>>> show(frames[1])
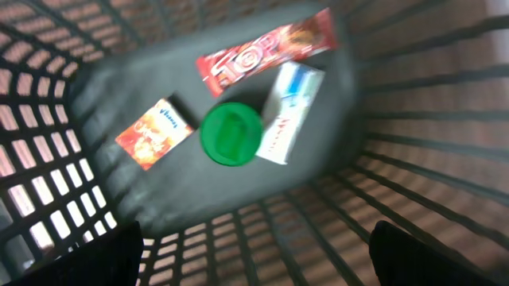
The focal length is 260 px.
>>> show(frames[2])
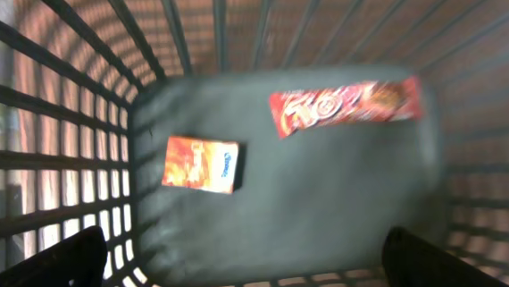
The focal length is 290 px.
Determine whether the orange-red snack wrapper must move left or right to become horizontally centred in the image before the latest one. Right.
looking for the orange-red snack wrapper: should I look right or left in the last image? Right.
